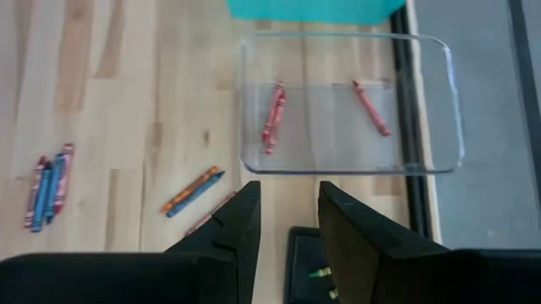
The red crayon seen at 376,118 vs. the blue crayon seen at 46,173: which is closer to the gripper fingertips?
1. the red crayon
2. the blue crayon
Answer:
1
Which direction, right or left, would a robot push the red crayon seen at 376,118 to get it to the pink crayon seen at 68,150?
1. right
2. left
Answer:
2
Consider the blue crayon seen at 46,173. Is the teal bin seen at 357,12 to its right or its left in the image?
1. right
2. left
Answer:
1
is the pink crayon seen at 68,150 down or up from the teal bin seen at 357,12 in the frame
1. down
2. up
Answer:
1
